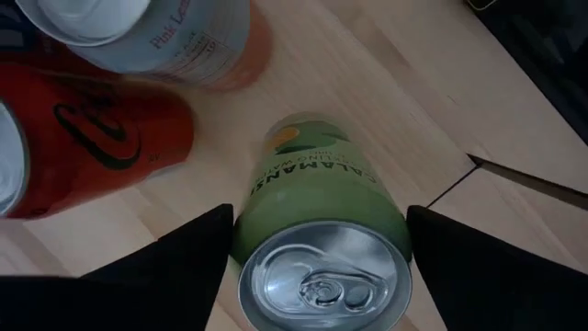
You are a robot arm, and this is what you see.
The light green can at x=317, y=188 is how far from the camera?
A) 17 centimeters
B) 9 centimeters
B

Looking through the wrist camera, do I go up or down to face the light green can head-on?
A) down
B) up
B

